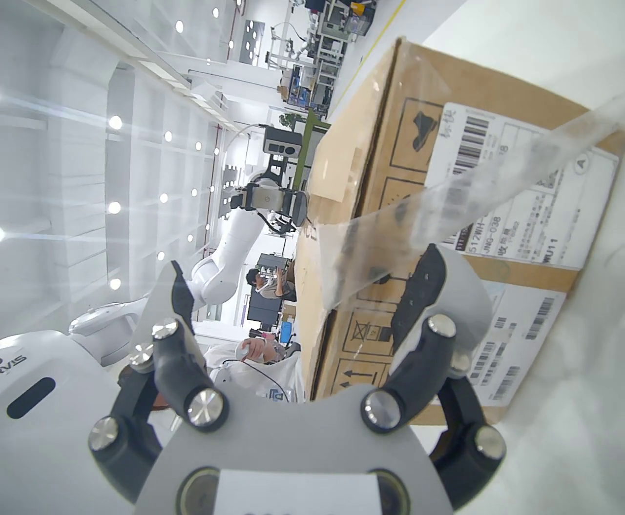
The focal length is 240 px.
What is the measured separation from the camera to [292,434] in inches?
2.08

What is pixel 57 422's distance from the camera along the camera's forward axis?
292mm

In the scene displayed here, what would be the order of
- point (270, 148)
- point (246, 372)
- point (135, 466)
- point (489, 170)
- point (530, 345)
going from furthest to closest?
point (246, 372) → point (270, 148) → point (530, 345) → point (489, 170) → point (135, 466)

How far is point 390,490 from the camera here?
4.4 centimetres

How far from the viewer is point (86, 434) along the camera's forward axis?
1.002 feet

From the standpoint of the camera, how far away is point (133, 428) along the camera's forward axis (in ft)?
0.20

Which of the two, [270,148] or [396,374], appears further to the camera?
[270,148]

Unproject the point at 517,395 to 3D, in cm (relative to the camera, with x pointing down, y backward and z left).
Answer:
(11.2, -16.4, -16.6)

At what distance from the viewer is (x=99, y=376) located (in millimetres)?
384

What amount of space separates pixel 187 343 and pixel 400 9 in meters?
3.81

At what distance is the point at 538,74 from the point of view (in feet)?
0.57

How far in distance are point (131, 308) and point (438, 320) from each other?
0.67 meters

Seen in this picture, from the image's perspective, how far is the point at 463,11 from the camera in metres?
0.28

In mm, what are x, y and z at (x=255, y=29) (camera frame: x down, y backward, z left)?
(-5592, -5536, 1186)

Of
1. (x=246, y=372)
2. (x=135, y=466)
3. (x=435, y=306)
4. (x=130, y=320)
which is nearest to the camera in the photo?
(x=135, y=466)

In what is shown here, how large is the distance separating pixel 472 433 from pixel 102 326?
0.67 metres

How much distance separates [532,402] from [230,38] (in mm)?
8206

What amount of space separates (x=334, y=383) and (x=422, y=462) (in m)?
0.13

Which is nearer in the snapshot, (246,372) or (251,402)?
(251,402)

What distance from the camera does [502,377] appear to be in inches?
6.29

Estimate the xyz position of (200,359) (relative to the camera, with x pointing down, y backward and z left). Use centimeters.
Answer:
(3.6, -7.6, 3.4)

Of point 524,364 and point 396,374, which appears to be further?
point 524,364

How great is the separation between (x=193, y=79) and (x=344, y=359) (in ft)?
23.26
